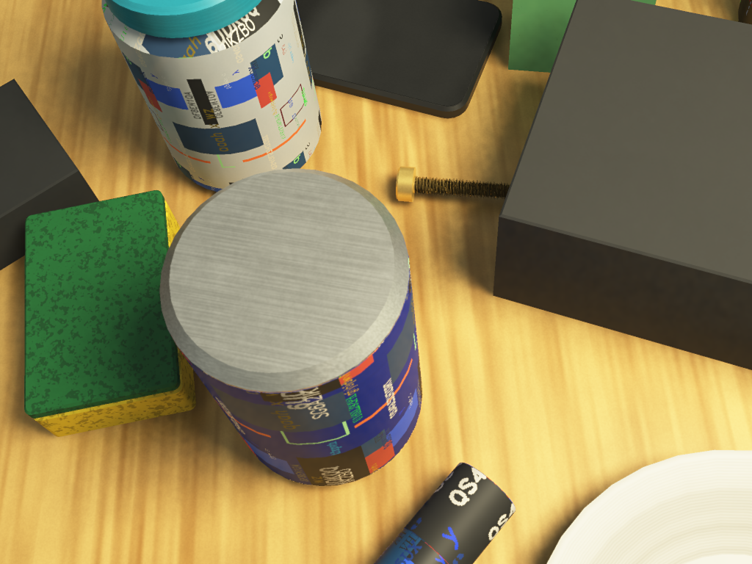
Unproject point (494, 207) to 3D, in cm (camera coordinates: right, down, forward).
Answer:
(5.2, -3.3, 39.0)

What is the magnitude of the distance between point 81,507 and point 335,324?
0.521ft

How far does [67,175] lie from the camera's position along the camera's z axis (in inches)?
14.95

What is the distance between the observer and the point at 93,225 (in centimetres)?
36.8

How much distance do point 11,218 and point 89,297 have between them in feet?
0.192

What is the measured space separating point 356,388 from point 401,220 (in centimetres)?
14.4

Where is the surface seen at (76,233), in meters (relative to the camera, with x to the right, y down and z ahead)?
(-0.123, -0.020, 0.366)

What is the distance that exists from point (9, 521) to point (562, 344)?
0.227 meters

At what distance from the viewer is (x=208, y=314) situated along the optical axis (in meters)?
0.254

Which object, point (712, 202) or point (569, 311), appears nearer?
point (712, 202)

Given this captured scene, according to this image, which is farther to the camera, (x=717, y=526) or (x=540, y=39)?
(x=540, y=39)

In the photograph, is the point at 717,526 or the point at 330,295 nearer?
the point at 330,295

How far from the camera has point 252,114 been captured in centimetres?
35.4

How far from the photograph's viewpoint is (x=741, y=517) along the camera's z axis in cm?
31.2

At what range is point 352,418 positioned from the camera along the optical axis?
0.278 m

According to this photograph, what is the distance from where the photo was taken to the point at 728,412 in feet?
1.116

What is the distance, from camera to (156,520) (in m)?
0.339
